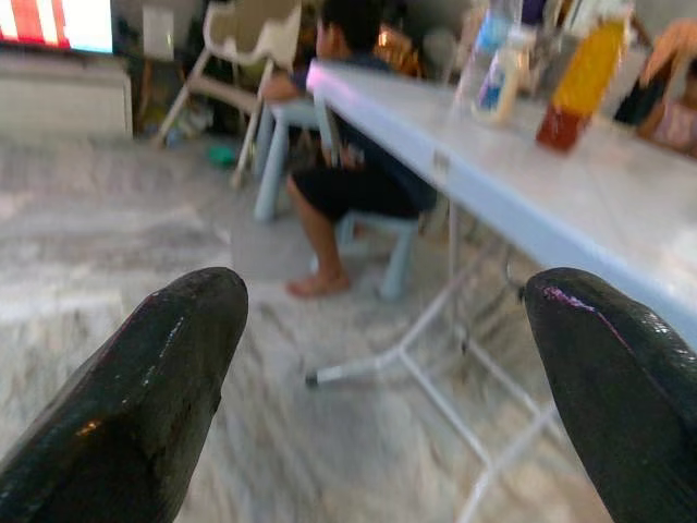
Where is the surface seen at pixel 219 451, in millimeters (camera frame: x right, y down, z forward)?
(-268, 405, 916)

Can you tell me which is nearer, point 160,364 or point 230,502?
point 160,364

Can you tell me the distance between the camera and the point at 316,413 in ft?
3.434

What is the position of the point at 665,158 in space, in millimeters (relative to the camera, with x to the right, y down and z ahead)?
(634, -196, 880)

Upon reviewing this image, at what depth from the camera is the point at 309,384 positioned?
1.113 meters

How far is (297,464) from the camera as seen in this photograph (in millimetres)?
933

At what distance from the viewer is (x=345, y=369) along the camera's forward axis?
1.101 metres

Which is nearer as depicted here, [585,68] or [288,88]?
[585,68]

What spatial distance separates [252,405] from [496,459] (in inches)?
23.33

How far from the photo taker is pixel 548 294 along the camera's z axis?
0.298 ft

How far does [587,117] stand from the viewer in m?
0.613

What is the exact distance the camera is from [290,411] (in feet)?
3.396

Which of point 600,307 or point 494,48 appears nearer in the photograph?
point 600,307

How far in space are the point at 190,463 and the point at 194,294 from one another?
1.14 inches

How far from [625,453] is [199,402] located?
0.227ft

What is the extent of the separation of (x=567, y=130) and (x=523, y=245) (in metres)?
0.292

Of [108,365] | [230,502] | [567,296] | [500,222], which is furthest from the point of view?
[230,502]

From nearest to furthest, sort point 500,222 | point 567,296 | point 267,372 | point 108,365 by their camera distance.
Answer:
point 108,365 < point 567,296 < point 500,222 < point 267,372

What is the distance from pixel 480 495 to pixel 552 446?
39.7cm

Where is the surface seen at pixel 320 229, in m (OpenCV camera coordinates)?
(-0.082, -0.080, 1.308)

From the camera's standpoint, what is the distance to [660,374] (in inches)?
2.42

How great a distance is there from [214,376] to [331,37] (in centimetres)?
130.5

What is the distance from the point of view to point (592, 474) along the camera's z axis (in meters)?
0.077
